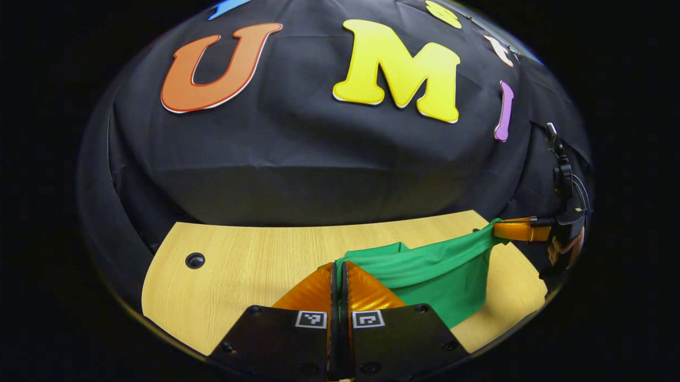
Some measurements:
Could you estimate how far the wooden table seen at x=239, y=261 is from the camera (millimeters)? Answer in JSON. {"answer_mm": 289}
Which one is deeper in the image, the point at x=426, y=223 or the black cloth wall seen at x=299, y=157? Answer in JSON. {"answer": "point at x=426, y=223"}
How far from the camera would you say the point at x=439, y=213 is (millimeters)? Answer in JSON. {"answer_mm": 541}
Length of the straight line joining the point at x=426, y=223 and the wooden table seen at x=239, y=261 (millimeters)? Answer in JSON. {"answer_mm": 526}
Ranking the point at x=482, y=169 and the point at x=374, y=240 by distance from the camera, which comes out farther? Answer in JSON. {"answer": "point at x=482, y=169"}
